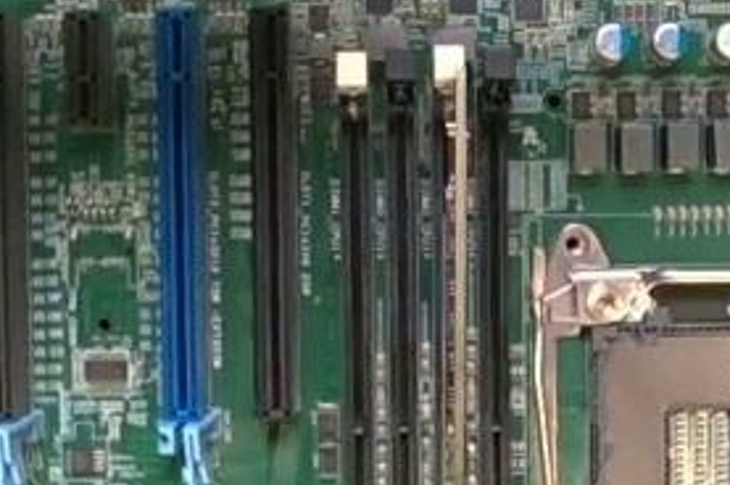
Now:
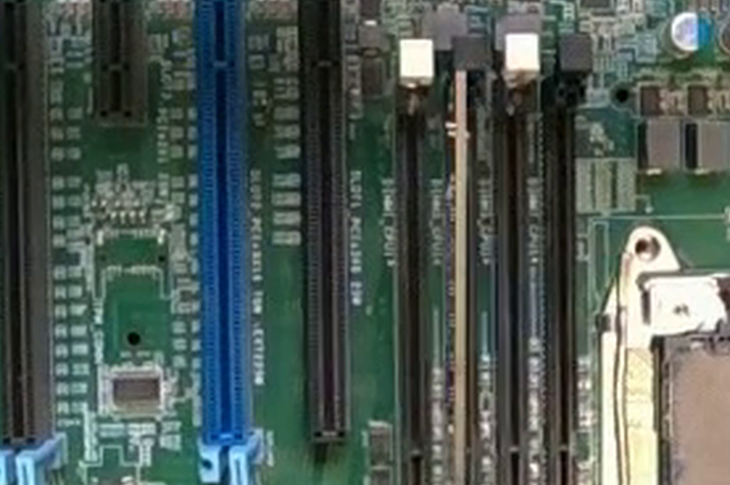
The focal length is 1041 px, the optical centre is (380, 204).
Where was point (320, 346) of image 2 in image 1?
[269, 332]
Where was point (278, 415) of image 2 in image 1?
[234, 395]
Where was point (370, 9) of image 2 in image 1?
[319, 23]
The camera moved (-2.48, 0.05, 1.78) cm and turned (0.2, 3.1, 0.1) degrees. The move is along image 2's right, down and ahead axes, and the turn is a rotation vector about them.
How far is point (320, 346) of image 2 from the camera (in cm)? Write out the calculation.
Same point in image 1: (269, 332)
Lens distortion: small
Corrected for the turn = (269, 332) rotated by (-0.2, -3.1, -0.1) degrees = (212, 337)
Parallax in x = 212 − 320 = -108 px
Pixels from centre = 212 − 380 = -168 px
Depth = (focal length × move right − pixels from centre × move ahead) / parallax = (1041 × (-2.48) − (-168) × 1.78) / (-108) = (-2581.68 − (-299.04)) / (-108) = -2282.64 / (-108) = 21.1 cm
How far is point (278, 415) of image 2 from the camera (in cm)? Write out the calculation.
Same point in image 1: (234, 395)
Lens distortion: small
Corrected for the turn = (234, 395) rotated by (-0.2, -3.1, -0.1) degrees = (176, 401)
Parallax in x = 176 − 278 = -102 px
Pixels from centre = 176 − 380 = -204 px
Depth = (focal length × move right − pixels from centre × move ahead) / parallax = (1041 × (-2.48) − (-204) × 1.78) / (-102) = (-2581.68 − (-363.12)) / (-102) = -2218.56 / (-102) = 21.8 cm
